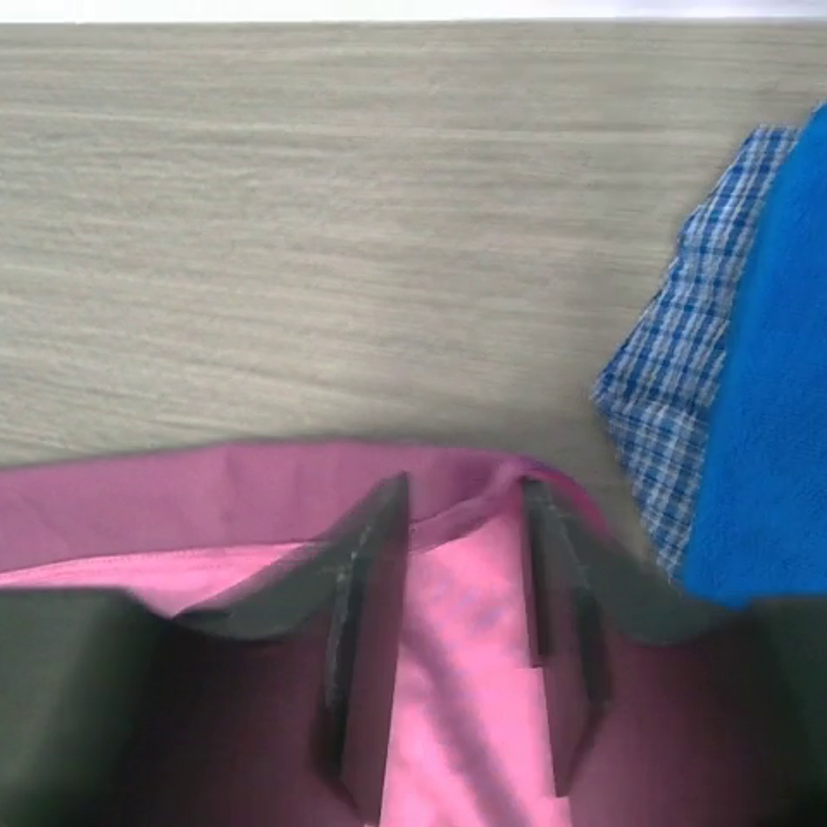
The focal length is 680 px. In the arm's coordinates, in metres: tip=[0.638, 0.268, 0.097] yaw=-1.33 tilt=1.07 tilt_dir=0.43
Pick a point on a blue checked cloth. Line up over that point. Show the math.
Blue checked cloth: at (684, 379)
Spot straight below the gripper: (538, 503)
Offset right in the picture ≈ 0.045 m
Offset up in the picture ≈ 0.034 m
Picture right, in the arm's axes = (cos(yaw), sin(yaw)) = (cos(-1.33), sin(-1.33)) = (0.238, -0.971)
Picture up, in the arm's axes = (-sin(yaw), cos(yaw)) = (0.971, 0.238)
Move = offset right × picture right + offset up × picture up = 0.045 × (0.238, -0.971) + 0.034 × (0.971, 0.238) = (0.044, -0.036) m
New position = tip + move = (0.638, 0.268) + (0.044, -0.036) = (0.682, 0.232) m
Length of the move = √(0.044² + (-0.036)²) = 0.057 m
Lined up before the move (within 0.02 m)? 0.057 ≥ 0.02, so no
